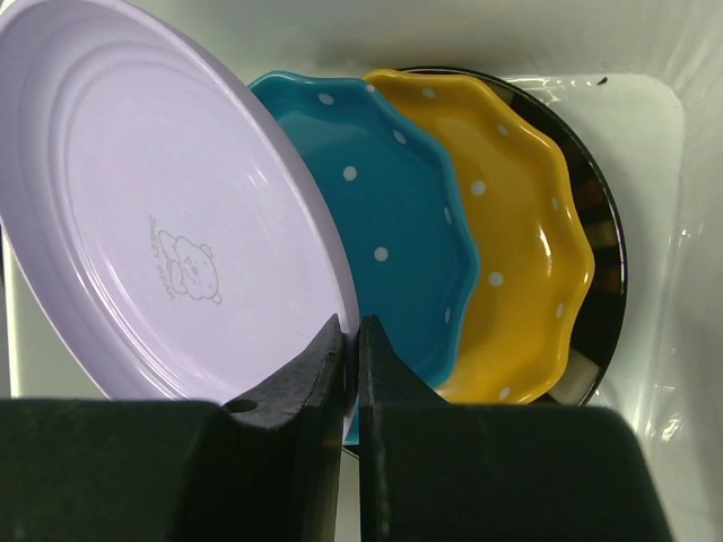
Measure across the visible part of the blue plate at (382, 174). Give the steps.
Actual size ≈ 14.1 cm
Opposite edges: (328, 78), (458, 345)
Size in pixels = √((458 − 328)² + (345 − 78)²) = 297 px
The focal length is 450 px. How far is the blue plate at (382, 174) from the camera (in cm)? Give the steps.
Depth = focal length × actual size ÷ size in pixels = 450 × 14.1 ÷ 297 = 21.4 cm
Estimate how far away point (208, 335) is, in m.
0.197
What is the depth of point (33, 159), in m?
0.196
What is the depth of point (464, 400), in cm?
22.9
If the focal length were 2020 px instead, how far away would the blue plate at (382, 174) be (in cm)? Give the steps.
Depth = focal length × actual size ÷ size in pixels = 2020 × 14.1 ÷ 297 = 95.9 cm
